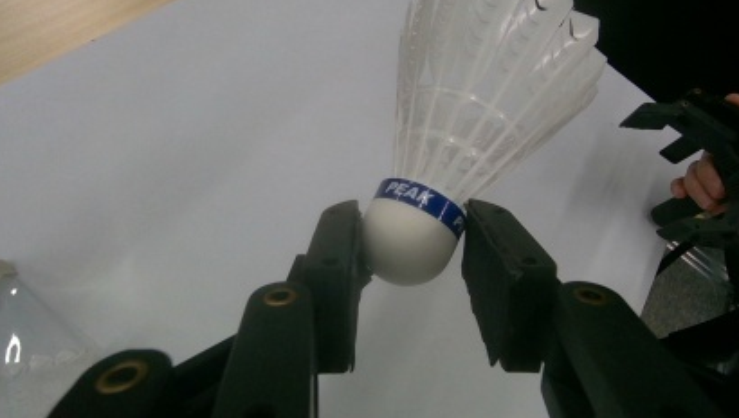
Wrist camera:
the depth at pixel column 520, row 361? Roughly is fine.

78mm

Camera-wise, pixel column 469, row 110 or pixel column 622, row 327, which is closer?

pixel column 622, row 327

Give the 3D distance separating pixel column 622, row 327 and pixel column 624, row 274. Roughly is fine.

357mm

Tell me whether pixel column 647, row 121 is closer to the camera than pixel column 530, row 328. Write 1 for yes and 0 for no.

0

